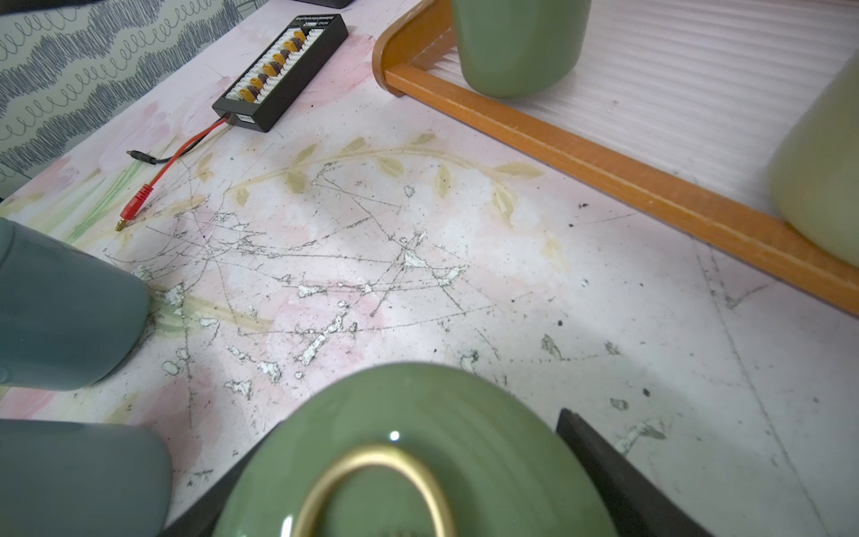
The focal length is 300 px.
<question>If the camera pans left, will the sage green canister at [73, 303] drift toward the middle of the frame?</question>
<answer>Yes.</answer>
<question>From the camera's view, if a tape measure were pulled out from the gripper to reach the sage green canister at [73, 303], which way would it extend, left or right?</question>
<answer>Left.</answer>
